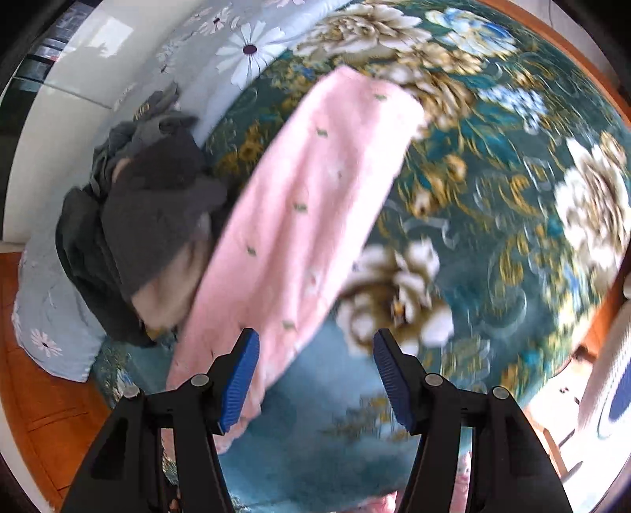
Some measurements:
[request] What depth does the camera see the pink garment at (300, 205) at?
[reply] 27.6 cm.
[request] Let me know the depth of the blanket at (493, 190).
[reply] 22.6 cm.
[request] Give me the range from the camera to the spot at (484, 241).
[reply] 23.2 cm.
